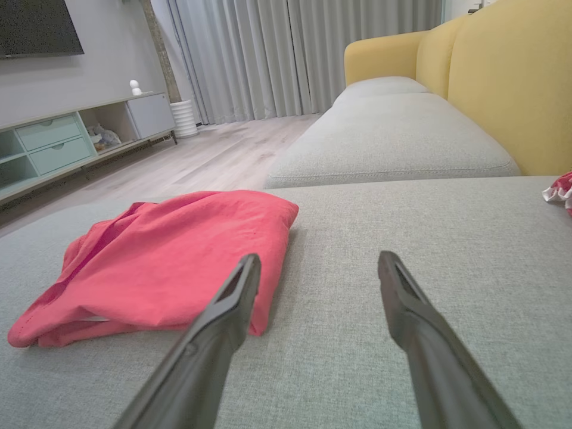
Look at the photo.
Tell me how far it is between the wall television located at (5, 27) and the low cabinet located at (47, 149). Give it in cm. Answer in a sentence.
That's roughly 82 centimetres.
ok so the spot at pixel (238, 152) and the sofa located at (559, 89), which one is further away from the camera in this shot
Answer in a sentence.
My answer is the spot at pixel (238, 152).
What is the direct line distance between the spot at pixel (19, 308) and the sofa located at (559, 89)? Give it in cm. Tell me briefly.
About 83 centimetres.
Out of the spot at pixel (247, 80) and the low cabinet located at (47, 149), which is closer in? Tell me briefly.
Going with the low cabinet located at (47, 149).
Camera distance of the wall television located at (5, 27)? Give it in cm. Answer in a sentence.
The camera is 196 centimetres from the wall television located at (5, 27).
depth from camera for the spot at pixel (19, 308)
Give it in cm. Tell me briefly.
29 centimetres.
Find which of the spot at pixel (264, 59) and the spot at pixel (76, 197) lies farther from the camera. Tell me briefly.
The spot at pixel (264, 59).
